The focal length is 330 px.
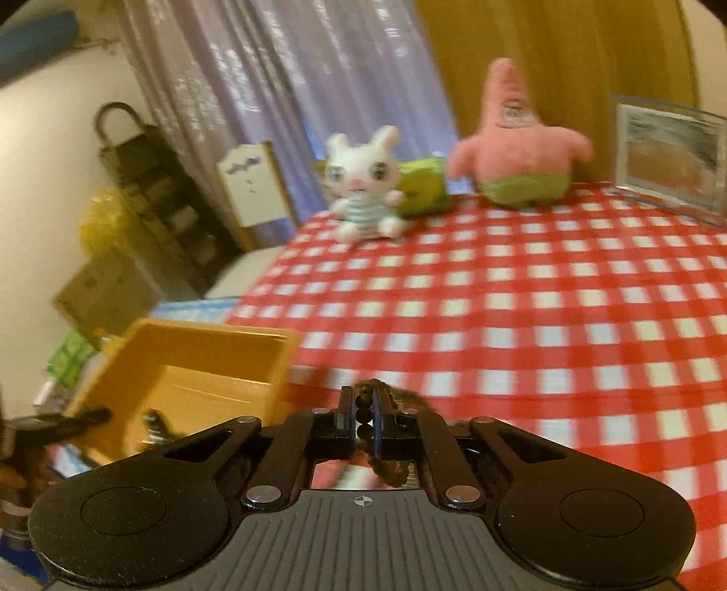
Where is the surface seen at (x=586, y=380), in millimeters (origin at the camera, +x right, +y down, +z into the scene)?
(200, 60, 252)

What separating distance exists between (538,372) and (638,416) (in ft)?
0.35

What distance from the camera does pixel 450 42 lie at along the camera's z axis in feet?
1.42

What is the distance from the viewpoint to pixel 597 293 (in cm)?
31.7

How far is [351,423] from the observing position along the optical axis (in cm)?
9.4

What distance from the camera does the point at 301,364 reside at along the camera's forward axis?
0.40 meters

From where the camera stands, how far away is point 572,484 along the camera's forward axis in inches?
2.07

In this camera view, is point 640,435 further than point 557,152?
No

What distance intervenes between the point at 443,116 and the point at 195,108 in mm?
1426

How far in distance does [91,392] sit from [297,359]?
0.944 ft

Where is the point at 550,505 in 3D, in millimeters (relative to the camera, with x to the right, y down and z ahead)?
(35, 35, 48)

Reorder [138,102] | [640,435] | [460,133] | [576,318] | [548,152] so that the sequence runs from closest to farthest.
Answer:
[640,435], [576,318], [548,152], [460,133], [138,102]

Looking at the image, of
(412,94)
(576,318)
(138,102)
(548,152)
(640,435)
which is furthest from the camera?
(138,102)

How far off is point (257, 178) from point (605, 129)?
1.42 meters

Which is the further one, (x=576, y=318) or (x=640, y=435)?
(x=576, y=318)

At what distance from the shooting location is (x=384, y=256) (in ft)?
1.75

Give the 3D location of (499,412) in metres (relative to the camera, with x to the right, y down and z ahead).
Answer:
(0.118, 0.085, 0.267)

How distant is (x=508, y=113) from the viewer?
43.1 centimetres

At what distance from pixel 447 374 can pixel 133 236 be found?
2022 millimetres

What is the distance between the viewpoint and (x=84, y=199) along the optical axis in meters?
1.42

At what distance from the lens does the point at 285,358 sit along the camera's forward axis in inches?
12.91

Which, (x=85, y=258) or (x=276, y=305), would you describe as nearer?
(x=276, y=305)

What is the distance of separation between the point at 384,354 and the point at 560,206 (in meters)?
0.39
